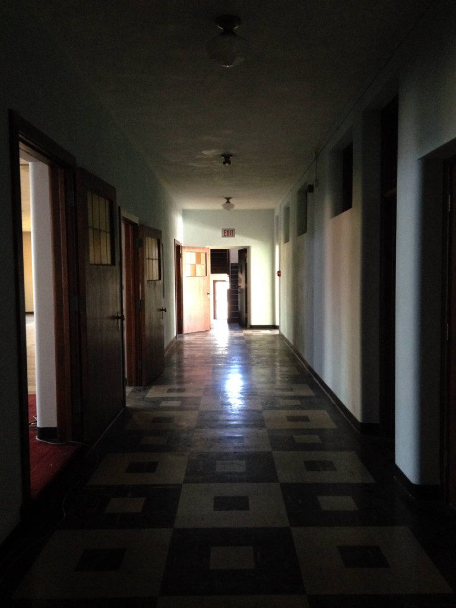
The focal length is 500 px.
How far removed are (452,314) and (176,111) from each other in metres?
3.12

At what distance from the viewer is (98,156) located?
4344mm

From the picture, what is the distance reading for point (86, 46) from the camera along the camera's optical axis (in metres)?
3.29

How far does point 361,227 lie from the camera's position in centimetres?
416

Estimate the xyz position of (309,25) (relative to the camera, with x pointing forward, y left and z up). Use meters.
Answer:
(3.04, -0.49, 1.69)

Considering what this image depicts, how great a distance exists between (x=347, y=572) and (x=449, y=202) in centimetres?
201

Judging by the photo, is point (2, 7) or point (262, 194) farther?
point (262, 194)

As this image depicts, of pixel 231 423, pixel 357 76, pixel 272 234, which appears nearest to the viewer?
pixel 357 76

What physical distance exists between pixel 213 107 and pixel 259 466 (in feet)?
10.3

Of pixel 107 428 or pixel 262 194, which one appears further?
pixel 262 194

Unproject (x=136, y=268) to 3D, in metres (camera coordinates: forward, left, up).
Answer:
(5.99, 1.09, 0.42)

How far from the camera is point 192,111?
466 centimetres

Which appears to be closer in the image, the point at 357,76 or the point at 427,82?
the point at 427,82

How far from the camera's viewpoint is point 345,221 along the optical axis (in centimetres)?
471

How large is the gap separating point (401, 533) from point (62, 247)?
2.85 metres

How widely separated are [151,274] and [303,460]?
3.57 metres

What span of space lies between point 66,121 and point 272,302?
29.7 feet

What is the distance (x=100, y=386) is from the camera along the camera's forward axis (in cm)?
421

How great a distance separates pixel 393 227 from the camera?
404cm

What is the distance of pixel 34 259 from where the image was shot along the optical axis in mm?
3865

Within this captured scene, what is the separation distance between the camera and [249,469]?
3.49 metres

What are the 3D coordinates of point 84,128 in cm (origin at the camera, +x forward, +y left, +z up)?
(391, 111, 136)

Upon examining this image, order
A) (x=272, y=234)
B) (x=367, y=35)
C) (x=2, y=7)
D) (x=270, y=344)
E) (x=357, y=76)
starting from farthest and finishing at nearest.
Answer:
(x=272, y=234) → (x=270, y=344) → (x=357, y=76) → (x=367, y=35) → (x=2, y=7)
